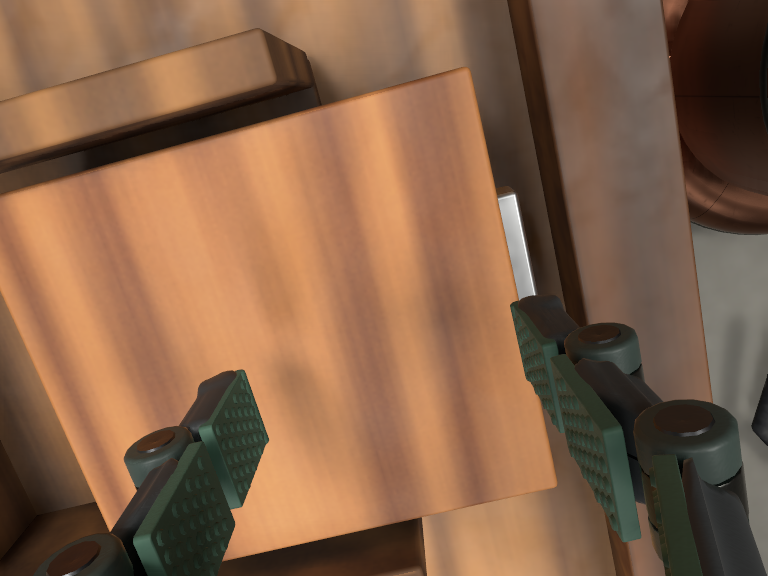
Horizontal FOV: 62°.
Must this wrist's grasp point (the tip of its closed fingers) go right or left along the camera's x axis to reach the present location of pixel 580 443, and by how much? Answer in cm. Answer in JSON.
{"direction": "right", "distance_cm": 3.9}

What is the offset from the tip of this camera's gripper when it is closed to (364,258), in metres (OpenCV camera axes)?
(-0.007, -0.040, 0.046)

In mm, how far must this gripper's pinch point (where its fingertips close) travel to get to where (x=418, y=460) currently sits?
78

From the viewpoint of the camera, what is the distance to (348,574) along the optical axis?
24.1cm

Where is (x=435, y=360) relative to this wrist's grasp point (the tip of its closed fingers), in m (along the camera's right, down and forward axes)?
(0.018, -0.005, 0.057)

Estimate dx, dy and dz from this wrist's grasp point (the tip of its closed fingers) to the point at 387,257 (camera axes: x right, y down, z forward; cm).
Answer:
(0.1, -4.0, 4.6)

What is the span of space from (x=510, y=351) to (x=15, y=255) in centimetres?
17.2

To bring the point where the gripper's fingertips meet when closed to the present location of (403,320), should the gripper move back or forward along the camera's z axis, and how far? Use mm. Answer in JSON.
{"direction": "forward", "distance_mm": 53}

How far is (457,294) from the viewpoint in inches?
8.64

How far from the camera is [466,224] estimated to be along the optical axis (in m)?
0.21

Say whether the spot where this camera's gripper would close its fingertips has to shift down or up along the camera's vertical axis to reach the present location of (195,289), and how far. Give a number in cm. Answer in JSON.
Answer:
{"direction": "up", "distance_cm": 3.0}

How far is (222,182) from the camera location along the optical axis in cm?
20.9

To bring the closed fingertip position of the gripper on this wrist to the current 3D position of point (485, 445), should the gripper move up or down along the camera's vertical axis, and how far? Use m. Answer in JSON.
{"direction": "down", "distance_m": 0.028}

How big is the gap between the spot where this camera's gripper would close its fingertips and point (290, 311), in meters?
0.07

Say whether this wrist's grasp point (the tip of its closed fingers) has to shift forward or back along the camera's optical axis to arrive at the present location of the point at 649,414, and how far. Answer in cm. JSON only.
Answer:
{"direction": "back", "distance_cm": 6.0}

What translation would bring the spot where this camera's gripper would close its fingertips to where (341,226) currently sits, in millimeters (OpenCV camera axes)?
(-15, -51, 43)

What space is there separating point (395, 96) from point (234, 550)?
0.18 meters

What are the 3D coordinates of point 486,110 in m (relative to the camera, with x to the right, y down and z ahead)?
(0.047, -0.081, 0.294)

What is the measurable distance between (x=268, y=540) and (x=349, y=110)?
6.45 inches

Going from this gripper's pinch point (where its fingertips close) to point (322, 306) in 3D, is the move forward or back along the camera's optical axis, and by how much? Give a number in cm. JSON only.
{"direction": "forward", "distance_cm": 5.1}
